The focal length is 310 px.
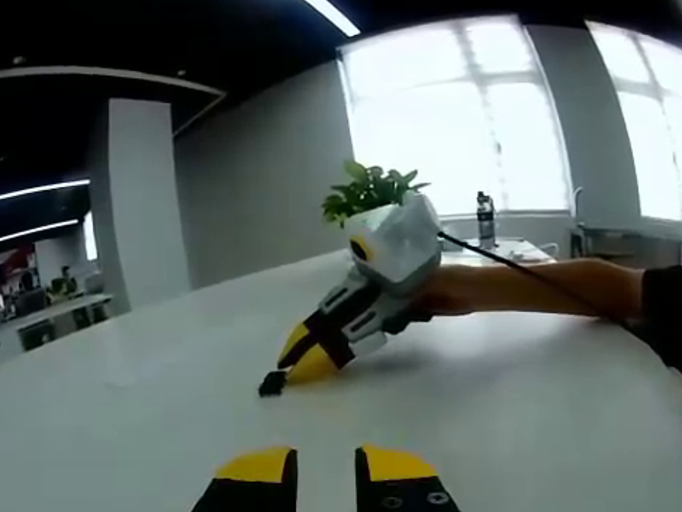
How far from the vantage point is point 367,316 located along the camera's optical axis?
26.5 centimetres

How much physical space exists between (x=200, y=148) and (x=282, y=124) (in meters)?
1.183

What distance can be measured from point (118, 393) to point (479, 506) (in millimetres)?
372

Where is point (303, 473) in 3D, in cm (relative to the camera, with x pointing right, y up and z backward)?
(-2.0, -13.0, -15.1)

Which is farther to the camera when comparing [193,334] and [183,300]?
[183,300]

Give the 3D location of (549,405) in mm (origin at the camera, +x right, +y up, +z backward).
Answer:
(162, -103, -173)

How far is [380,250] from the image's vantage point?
25.4cm

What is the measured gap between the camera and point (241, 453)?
0.566 ft

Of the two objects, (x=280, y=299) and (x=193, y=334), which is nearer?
(x=193, y=334)

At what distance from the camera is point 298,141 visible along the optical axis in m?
2.769

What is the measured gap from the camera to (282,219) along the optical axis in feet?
9.599

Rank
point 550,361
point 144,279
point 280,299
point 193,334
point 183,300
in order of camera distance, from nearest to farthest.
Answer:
point 550,361 → point 193,334 → point 280,299 → point 183,300 → point 144,279

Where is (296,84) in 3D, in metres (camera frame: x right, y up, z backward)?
(-0.391, 1.718, -2.697)

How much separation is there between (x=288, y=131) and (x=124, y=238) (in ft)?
5.973

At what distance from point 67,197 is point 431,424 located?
220.80 inches

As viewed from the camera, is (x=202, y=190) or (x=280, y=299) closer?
(x=280, y=299)

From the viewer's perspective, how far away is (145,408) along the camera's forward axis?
0.233 meters

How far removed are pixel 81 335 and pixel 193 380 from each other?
0.577 metres

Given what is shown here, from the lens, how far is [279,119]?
2823 millimetres

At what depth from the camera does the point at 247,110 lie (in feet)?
9.703

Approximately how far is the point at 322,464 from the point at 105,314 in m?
3.258

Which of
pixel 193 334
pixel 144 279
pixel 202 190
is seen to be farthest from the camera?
pixel 202 190

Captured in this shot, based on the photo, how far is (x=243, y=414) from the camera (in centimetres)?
22.5
